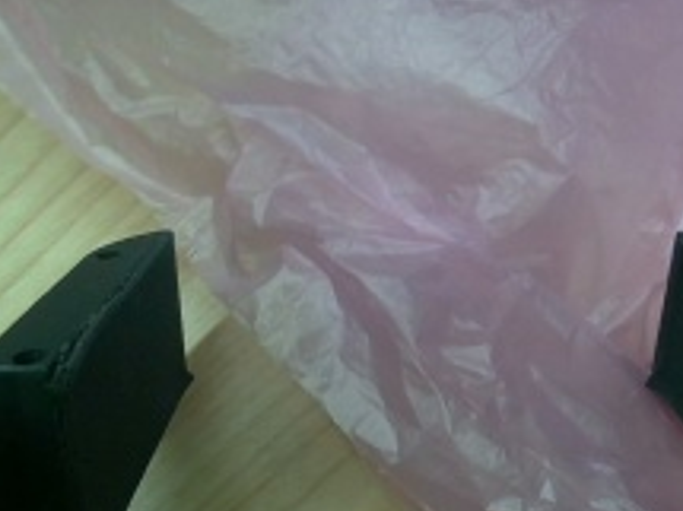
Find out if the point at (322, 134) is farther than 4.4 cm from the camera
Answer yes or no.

yes

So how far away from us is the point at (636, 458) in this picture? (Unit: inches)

3.3 in

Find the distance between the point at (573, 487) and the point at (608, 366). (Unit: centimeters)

1.8 cm

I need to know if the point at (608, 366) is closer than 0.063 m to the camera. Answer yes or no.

no

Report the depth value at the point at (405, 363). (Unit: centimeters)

8.9 cm

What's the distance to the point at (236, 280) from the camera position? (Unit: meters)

0.097 m

